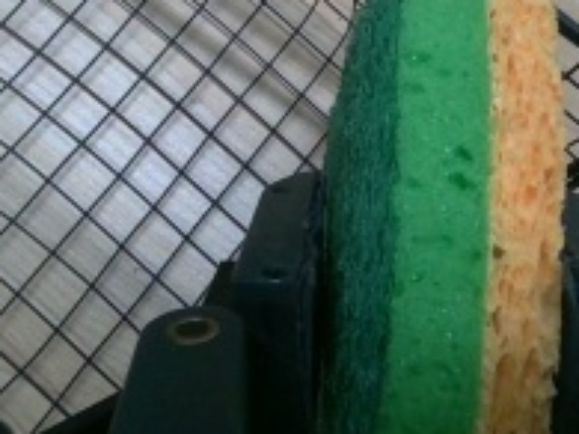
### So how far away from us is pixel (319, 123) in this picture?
Seen from the camera, pixel (319, 123) lies at a depth of 18.3 cm.

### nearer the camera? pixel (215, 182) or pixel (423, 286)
For pixel (215, 182) versus pixel (423, 286), closer to the camera is pixel (423, 286).

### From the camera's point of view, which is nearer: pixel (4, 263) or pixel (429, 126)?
Looking at pixel (4, 263) and pixel (429, 126), what sits nearer the lens is pixel (429, 126).

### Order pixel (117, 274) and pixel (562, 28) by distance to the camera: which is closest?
For pixel (117, 274) versus pixel (562, 28), closer to the camera is pixel (562, 28).

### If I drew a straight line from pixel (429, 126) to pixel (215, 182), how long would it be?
The Euclidean distance from pixel (429, 126) to pixel (215, 182) measures 11.5 cm.

